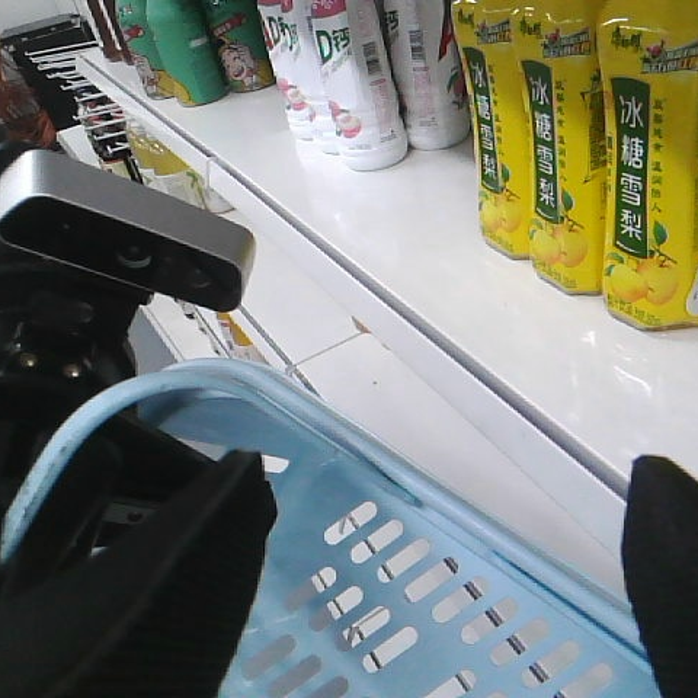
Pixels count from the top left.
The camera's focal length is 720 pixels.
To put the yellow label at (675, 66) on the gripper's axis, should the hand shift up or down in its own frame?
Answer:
up
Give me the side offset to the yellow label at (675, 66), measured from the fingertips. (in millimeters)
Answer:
right by 95 mm
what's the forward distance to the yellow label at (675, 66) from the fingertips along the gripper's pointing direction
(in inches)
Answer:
about 8.5 in
